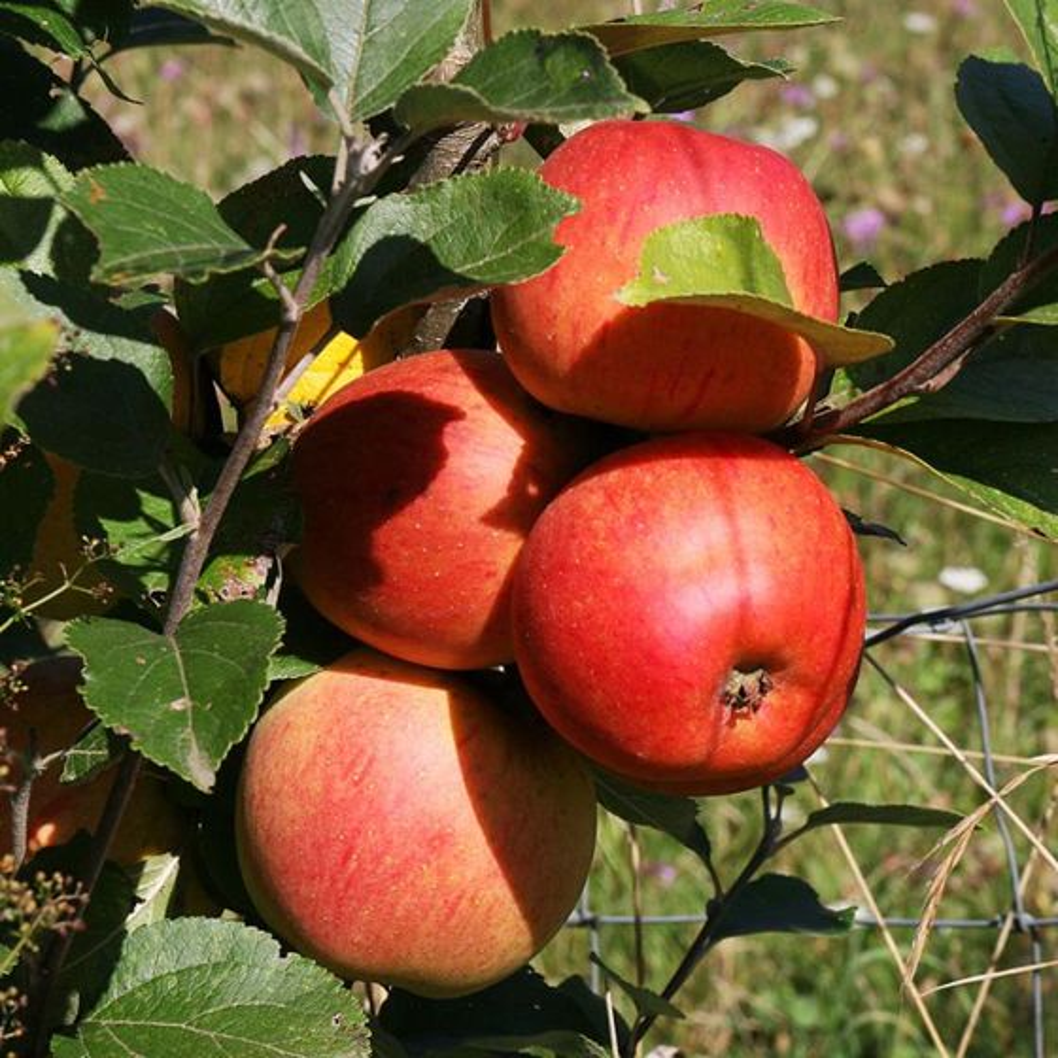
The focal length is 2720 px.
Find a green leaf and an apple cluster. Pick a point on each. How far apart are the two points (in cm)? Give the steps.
Green leaf: at (735, 282), depth ≈ 51.4 cm
Apple cluster: at (556, 582), depth ≈ 54.0 cm
Gap across the image ≈ 6.7 cm
Depth gap = 54.0 − 51.4 = 2.6 cm
Total distance = √(gap across the image² + depth gap²) = √(6.7² + 2.6²) = 7.2 cm
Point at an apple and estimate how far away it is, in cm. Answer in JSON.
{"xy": [410, 826], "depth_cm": 57.7}
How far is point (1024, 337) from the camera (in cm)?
59.3
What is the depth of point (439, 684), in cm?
59.7
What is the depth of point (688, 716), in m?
0.538
